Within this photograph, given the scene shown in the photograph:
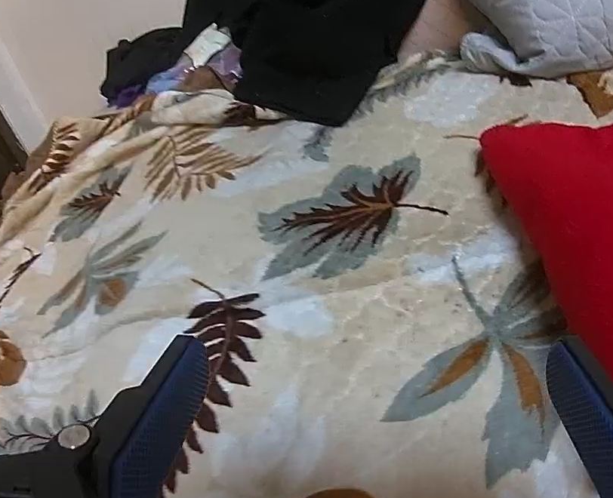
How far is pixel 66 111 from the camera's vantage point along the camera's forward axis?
1.106 meters

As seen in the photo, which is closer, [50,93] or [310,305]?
[310,305]

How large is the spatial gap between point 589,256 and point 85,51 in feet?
3.758

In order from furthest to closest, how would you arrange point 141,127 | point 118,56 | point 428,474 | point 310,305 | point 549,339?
1. point 118,56
2. point 141,127
3. point 310,305
4. point 549,339
5. point 428,474

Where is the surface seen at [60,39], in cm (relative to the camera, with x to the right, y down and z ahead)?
(-63.7, -49.8, 95.5)

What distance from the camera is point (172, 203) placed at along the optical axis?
0.477m

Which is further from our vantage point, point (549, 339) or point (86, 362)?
point (86, 362)

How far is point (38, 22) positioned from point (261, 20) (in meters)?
0.773

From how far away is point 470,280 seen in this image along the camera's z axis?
282 mm

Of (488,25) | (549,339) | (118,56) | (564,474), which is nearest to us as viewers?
(564,474)

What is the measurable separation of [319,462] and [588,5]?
0.458 metres

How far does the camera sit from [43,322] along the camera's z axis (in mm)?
414

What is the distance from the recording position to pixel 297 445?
24.2cm

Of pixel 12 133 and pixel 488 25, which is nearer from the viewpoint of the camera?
pixel 488 25

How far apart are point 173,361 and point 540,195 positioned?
0.238 m

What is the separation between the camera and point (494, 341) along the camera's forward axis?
0.807ft

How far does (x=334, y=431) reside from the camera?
242 mm

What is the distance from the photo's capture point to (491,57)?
1.424ft

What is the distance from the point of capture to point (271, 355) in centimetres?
29.6

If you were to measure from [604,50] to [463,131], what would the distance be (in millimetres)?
178

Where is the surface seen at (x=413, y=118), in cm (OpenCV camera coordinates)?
(10.6, -13.1, 44.3)

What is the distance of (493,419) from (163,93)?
61.8 centimetres

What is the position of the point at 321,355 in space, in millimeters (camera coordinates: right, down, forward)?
(9, 66, 283)
